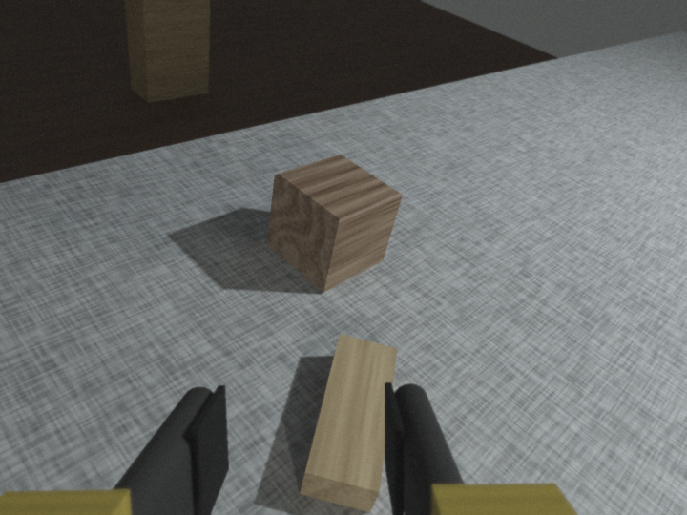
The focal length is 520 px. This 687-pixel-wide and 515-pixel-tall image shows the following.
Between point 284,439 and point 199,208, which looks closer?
point 284,439

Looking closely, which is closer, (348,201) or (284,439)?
(284,439)

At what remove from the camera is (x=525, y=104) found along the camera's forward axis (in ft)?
2.11

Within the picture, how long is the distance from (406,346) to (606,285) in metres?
0.18

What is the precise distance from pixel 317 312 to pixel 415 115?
1.061 feet

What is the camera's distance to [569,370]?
30.3 centimetres

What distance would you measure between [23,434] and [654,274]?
16.43 inches

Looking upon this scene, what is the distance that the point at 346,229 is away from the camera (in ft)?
0.95

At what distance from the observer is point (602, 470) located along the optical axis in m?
0.25

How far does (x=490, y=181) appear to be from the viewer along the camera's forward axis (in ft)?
1.53

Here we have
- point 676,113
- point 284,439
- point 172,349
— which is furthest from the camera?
point 676,113

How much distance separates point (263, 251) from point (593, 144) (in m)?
0.43

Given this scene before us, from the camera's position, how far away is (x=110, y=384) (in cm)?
24.1

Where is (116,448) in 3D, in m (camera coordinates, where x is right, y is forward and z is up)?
(-0.095, 0.219, -0.080)

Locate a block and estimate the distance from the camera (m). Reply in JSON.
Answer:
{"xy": [351, 426], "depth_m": 0.227}

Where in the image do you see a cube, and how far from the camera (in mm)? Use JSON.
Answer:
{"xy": [331, 219], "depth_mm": 285}

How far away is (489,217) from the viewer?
41.8 centimetres

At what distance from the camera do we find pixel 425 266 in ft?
1.16

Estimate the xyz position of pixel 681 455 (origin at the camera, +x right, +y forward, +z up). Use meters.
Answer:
(0.175, 0.270, -0.103)
